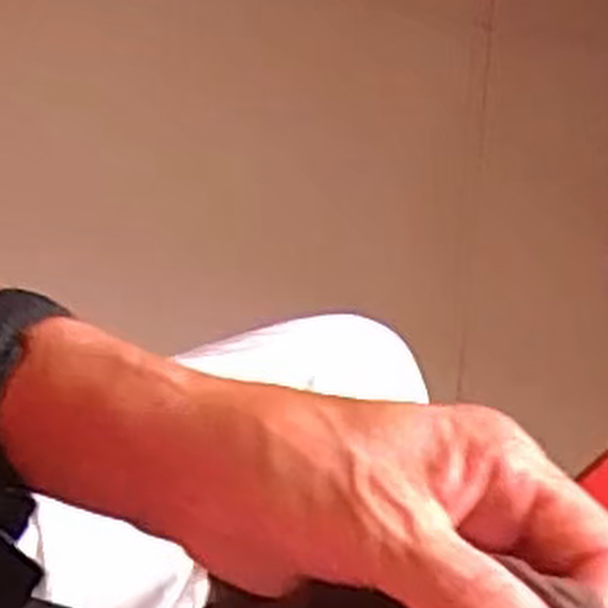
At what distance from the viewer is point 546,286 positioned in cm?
135.0

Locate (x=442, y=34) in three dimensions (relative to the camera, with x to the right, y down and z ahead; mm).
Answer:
(198, -385, 1535)

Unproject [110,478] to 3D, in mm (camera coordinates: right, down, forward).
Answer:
(-56, 49, 320)

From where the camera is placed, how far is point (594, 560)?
29.1 cm

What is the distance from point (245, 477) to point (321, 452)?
0.068ft

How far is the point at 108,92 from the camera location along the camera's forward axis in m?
1.469

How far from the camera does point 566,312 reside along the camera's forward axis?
134.3 cm

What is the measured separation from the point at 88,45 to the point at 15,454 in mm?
1239

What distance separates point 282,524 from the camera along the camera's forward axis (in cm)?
28.8

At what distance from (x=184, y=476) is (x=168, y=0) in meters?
1.330

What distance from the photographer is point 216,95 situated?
1502 mm

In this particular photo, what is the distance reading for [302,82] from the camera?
1518 millimetres

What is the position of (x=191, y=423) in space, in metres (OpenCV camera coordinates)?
(-0.030, 0.032, 0.299)

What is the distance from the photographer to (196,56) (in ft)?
4.973

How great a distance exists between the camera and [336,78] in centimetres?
153.0
